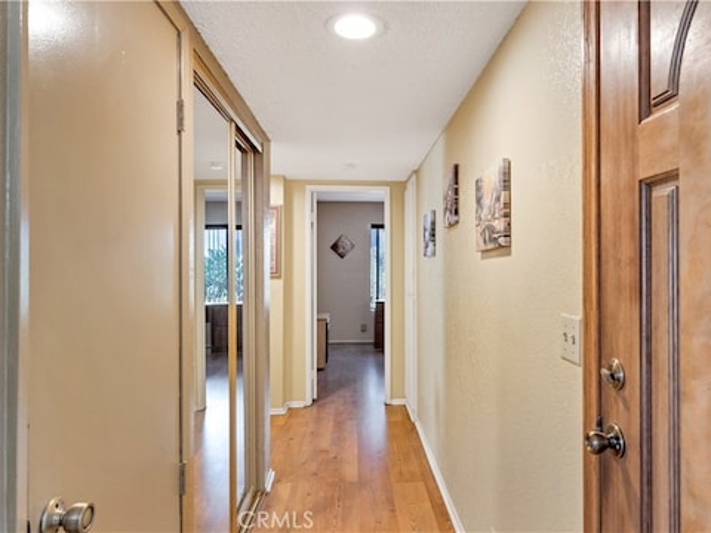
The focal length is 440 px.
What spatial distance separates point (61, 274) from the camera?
77 cm

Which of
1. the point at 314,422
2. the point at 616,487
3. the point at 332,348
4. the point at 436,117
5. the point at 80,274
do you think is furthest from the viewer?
the point at 332,348

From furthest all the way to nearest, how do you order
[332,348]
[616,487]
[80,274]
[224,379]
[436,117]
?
[332,348] → [436,117] → [224,379] → [616,487] → [80,274]

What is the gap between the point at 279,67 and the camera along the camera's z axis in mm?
1817

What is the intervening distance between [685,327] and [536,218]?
650 millimetres

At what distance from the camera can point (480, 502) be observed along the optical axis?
1.97 meters

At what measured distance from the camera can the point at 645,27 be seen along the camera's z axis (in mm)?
906

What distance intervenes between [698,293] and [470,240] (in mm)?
1378

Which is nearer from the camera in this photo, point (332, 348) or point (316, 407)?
point (316, 407)

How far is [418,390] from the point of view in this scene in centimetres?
372

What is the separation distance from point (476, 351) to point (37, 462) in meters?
1.75

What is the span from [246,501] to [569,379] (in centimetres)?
192

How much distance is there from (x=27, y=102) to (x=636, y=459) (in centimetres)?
127

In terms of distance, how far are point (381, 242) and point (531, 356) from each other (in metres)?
6.31

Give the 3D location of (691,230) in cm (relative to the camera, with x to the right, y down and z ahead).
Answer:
(56, -6, 79)

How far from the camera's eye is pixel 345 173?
156 inches

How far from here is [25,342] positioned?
0.61 m

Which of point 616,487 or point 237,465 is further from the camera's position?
point 237,465

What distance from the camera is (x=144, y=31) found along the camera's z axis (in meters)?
1.11

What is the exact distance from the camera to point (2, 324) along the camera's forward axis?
22.3 inches

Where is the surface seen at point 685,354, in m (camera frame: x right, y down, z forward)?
(0.56, 0.15, 0.81)

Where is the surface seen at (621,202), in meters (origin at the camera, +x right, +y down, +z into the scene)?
(0.55, -0.13, 0.98)

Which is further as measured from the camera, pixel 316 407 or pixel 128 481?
pixel 316 407
